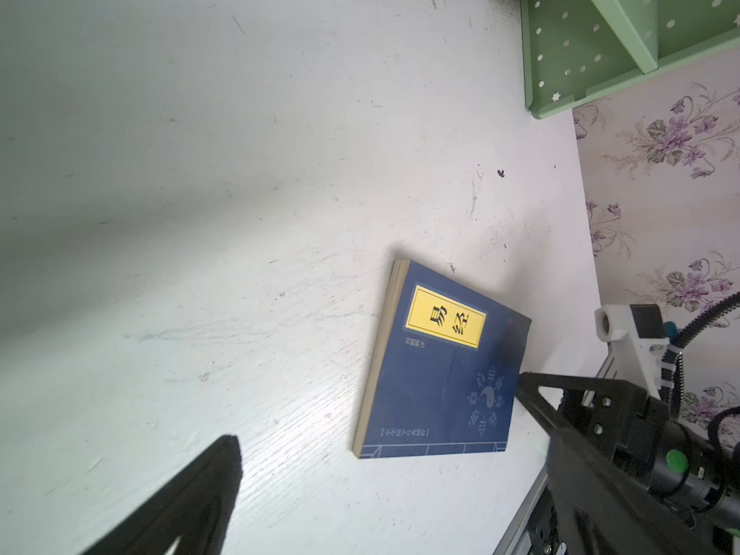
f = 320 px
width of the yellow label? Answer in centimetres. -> 3.0 centimetres
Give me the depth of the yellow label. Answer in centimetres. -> 25.7 centimetres
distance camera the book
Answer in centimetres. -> 26.3 centimetres
